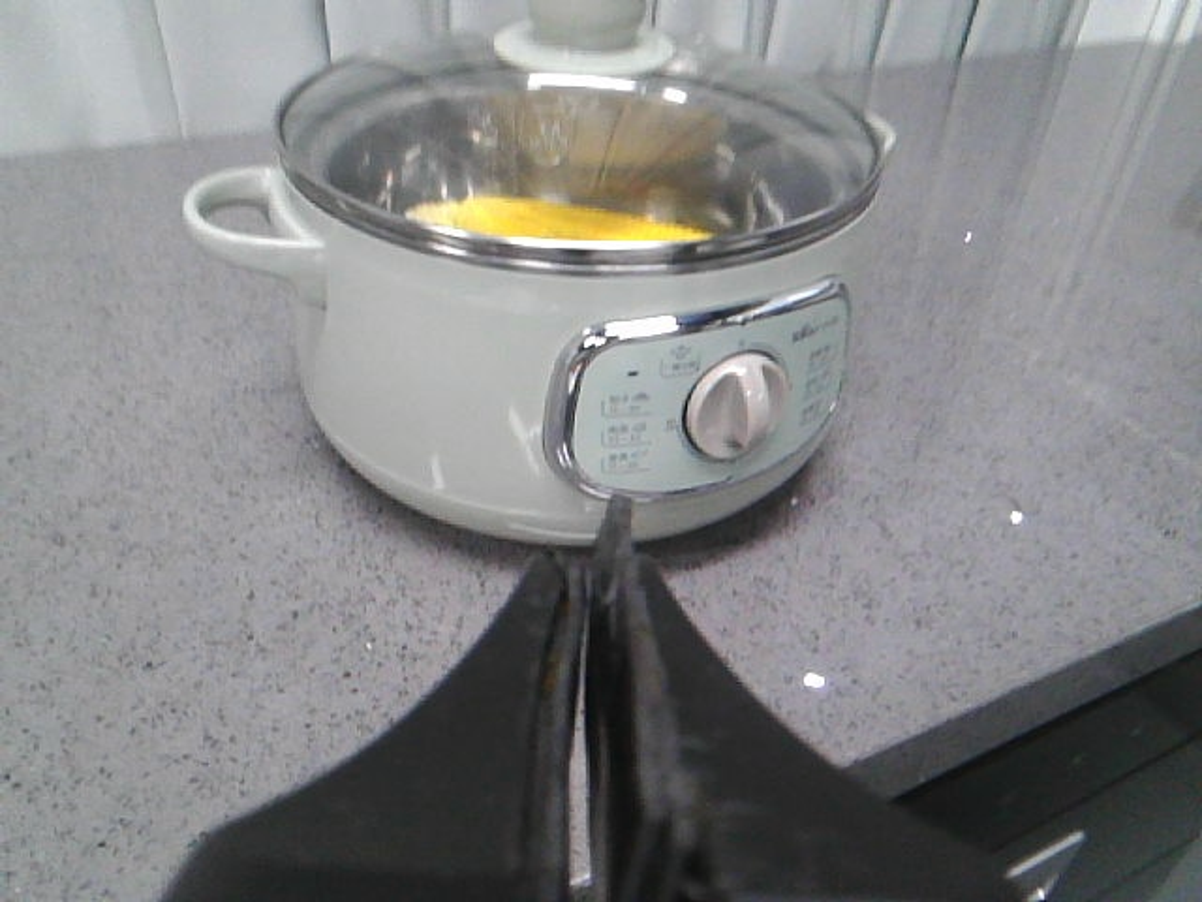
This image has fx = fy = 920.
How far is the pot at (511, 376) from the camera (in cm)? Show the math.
Actual size ≈ 24.4 cm
Edges: (184, 204), (846, 337)
Apparent size = √((846 − 184)² + (337 − 204)²) = 675 px
Distance = focal length × actual size ÷ apparent size = 920 × 24.4 ÷ 675 = 33.3 cm
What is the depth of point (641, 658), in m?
0.091
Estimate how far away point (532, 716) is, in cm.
8.0
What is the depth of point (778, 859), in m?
0.055
